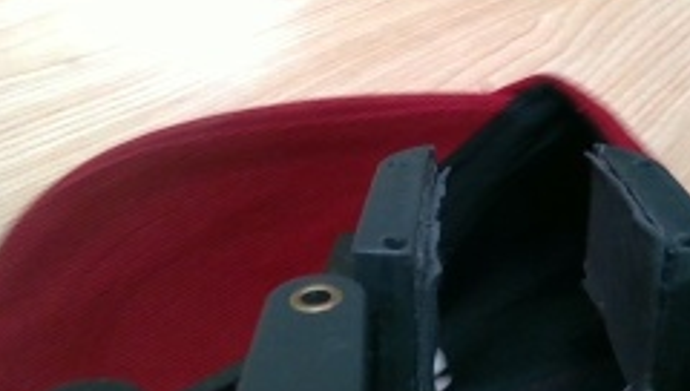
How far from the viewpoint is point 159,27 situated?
0.258 m

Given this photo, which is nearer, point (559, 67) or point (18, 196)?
point (18, 196)

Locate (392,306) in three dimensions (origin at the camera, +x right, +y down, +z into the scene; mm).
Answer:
(6, 14, 78)

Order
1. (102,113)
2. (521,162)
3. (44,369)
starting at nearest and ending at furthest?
(521,162)
(44,369)
(102,113)

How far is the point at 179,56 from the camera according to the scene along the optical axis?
9.84 inches

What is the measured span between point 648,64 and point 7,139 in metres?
0.265

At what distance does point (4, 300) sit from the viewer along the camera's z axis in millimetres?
182

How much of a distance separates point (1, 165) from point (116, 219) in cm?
5.1

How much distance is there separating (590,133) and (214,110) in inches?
5.83

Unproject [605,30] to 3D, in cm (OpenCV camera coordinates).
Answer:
(13.0, -8.3, 29.4)

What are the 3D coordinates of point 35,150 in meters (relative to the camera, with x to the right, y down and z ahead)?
(-0.098, -0.015, 0.219)

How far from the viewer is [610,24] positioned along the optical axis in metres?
0.298

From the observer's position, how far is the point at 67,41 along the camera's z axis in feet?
0.815

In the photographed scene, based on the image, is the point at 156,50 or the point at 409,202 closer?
the point at 409,202

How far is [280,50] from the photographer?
258mm

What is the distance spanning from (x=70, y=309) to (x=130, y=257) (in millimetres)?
20

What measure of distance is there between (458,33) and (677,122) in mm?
108

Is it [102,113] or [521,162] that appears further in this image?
[102,113]

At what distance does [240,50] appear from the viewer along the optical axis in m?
0.256

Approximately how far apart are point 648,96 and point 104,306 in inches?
9.19

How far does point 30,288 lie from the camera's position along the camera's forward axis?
0.183 metres

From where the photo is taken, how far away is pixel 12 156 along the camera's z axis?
217 mm

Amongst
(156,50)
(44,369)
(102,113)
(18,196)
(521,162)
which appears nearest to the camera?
(521,162)
